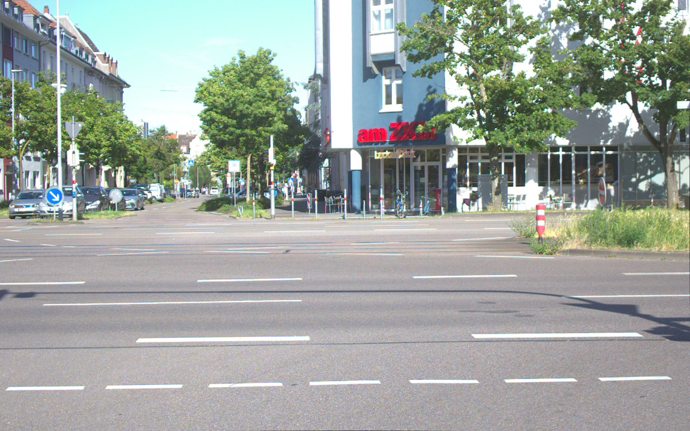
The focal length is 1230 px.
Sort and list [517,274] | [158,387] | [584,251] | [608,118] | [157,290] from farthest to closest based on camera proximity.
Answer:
1. [608,118]
2. [584,251]
3. [517,274]
4. [157,290]
5. [158,387]

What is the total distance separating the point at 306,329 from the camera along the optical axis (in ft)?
39.0

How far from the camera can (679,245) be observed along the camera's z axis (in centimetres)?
2025

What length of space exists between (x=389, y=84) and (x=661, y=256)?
37.0m

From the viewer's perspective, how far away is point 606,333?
11.4 metres

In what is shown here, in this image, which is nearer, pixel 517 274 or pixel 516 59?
pixel 517 274

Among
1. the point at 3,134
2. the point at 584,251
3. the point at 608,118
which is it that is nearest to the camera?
the point at 584,251

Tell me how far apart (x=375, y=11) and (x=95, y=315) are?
147 ft

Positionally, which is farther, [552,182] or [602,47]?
[552,182]

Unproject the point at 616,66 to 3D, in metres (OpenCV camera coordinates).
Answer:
(10.89, -5.72, 48.99)

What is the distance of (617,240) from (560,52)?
35.3 meters

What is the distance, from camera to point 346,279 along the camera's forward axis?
56.6ft

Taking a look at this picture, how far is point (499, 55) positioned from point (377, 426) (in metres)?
40.3

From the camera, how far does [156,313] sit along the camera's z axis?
13318mm

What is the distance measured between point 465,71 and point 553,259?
1008 inches

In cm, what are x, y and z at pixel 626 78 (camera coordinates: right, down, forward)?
(1189, -552, 5161)

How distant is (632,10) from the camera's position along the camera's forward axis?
50.5 metres

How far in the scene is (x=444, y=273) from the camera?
18022 mm

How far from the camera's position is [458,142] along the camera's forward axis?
5393 centimetres

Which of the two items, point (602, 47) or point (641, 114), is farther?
point (641, 114)

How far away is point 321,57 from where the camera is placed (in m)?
58.5

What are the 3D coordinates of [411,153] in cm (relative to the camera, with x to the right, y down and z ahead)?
(309, -258, 5565)

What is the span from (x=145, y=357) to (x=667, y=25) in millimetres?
42594
